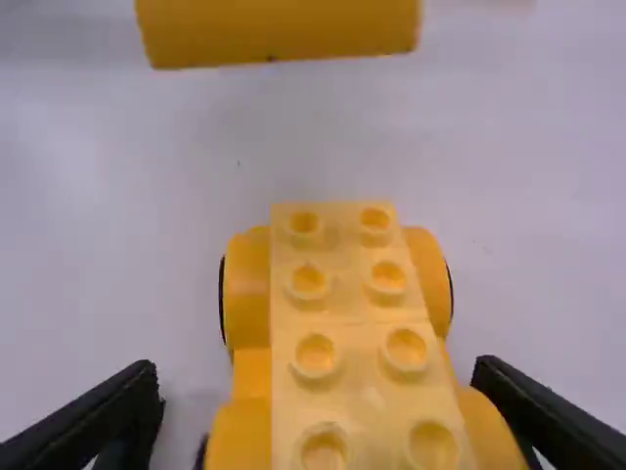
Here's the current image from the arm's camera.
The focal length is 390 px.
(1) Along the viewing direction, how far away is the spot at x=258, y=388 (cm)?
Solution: 8 centimeters
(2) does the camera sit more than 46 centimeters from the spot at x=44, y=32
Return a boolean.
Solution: False
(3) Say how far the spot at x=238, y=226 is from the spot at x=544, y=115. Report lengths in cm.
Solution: 19 centimeters
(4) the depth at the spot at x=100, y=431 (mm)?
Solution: 69 millimeters
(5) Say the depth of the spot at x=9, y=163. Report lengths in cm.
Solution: 17 centimeters
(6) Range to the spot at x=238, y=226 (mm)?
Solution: 150 millimeters
